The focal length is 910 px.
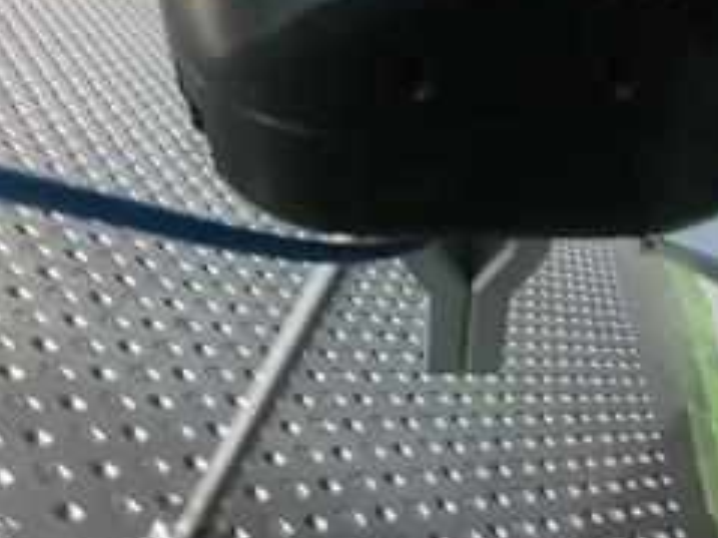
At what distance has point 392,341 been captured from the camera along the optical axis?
15.62 inches

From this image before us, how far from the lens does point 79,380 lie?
0.918 ft

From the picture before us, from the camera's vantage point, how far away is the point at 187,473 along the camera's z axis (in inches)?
10.35

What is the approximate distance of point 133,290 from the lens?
340 millimetres

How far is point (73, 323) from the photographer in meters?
0.308

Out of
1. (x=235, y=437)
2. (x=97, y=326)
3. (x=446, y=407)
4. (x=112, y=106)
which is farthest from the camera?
(x=112, y=106)

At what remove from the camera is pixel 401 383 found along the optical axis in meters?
0.367

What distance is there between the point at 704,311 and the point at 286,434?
48.0cm

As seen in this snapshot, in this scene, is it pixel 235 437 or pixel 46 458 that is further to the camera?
pixel 46 458

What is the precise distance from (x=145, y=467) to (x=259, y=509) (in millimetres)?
35

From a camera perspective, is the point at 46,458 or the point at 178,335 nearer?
the point at 46,458

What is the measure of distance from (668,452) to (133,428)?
0.874 feet

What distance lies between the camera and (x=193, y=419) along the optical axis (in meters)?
0.287

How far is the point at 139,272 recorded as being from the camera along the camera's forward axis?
13.89 inches

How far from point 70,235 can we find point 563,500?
0.701 feet

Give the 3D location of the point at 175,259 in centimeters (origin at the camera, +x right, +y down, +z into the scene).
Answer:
(-7.4, -0.4, 37.5)

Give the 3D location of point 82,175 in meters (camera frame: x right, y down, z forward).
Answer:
(-0.120, -0.040, 0.404)
